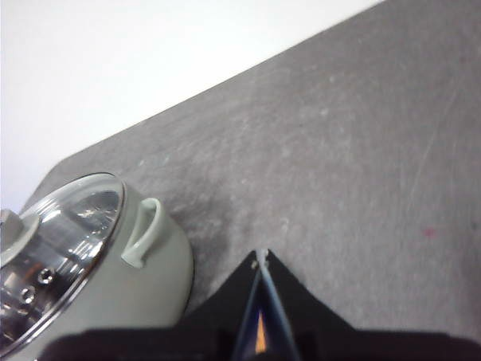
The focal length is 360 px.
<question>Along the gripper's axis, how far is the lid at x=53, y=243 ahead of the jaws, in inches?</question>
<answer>Roughly 11.7 inches ahead of the tips.</answer>
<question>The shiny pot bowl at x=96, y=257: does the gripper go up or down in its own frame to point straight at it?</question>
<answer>It's down.</answer>
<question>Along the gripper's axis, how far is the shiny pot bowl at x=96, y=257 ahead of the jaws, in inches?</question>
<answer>Roughly 6.6 inches ahead of the tips.</answer>
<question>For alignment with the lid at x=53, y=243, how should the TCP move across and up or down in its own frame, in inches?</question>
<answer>The gripper should go 10.6 inches left and 6.4 inches down.</answer>
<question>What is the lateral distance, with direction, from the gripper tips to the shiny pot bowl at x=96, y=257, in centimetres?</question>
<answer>14.8 centimetres left, approximately.</answer>
